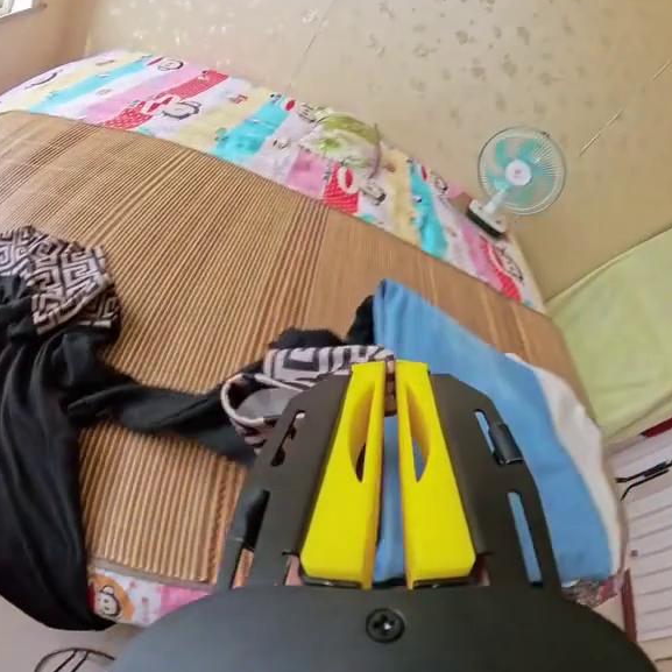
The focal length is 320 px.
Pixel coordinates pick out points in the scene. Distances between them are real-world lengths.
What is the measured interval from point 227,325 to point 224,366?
0.081 meters

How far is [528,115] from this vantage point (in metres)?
1.218

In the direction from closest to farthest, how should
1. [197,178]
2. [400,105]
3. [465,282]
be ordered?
[197,178], [465,282], [400,105]

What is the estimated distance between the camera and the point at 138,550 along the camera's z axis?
29.7 cm

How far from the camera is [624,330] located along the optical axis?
1.422 m

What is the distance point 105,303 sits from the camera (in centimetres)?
44.1

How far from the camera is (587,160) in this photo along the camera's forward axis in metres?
1.275

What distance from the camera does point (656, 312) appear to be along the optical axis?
4.149 ft

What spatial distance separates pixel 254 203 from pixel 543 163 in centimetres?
116.6

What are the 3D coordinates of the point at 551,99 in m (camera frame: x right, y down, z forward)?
(0.962, -1.182, 1.124)

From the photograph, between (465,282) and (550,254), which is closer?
(465,282)

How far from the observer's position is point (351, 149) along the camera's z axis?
3.792 feet

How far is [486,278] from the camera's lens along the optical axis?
1.081m

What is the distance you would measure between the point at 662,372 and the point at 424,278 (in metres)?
1.480

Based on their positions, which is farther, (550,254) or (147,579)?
(550,254)

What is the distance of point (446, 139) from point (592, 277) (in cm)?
133.8

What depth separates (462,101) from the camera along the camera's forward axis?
1249 mm

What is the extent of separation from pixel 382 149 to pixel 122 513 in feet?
5.201

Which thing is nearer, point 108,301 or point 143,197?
point 108,301

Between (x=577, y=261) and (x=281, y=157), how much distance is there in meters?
1.870

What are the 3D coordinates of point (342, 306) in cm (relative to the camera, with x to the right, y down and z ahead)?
(1.4, -6.2, 69.4)

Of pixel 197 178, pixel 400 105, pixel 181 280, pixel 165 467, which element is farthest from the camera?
pixel 400 105

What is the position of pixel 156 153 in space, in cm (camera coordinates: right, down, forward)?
(-47.7, -47.9, 73.0)
